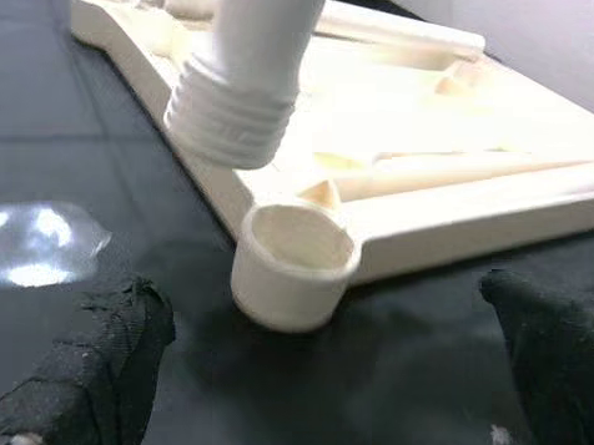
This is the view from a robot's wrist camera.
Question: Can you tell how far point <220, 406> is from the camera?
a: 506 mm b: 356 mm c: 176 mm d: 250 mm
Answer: c

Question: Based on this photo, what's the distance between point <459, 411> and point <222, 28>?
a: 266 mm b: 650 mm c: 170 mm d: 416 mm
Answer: c

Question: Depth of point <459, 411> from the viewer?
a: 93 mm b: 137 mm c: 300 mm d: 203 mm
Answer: d

